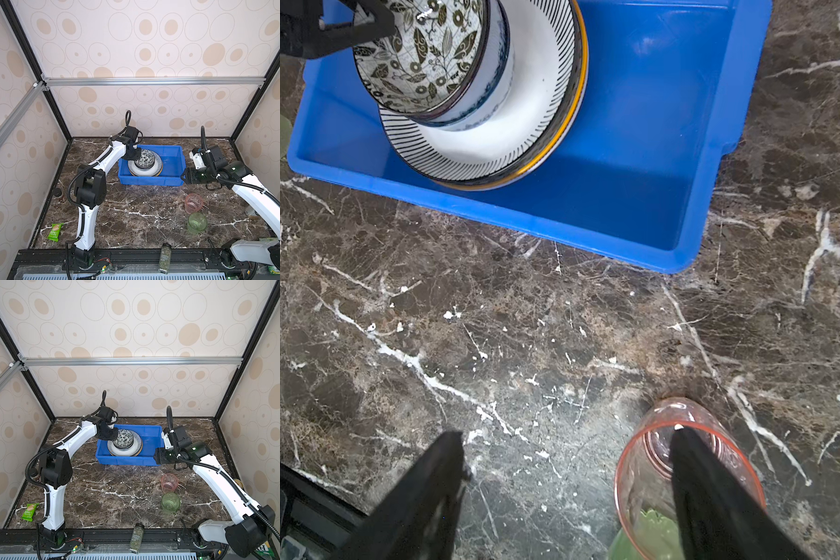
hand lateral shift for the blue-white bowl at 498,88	left by 5.1 cm
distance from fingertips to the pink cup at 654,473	23.6 cm
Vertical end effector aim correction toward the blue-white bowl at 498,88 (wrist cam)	up
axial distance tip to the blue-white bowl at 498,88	23.1 cm
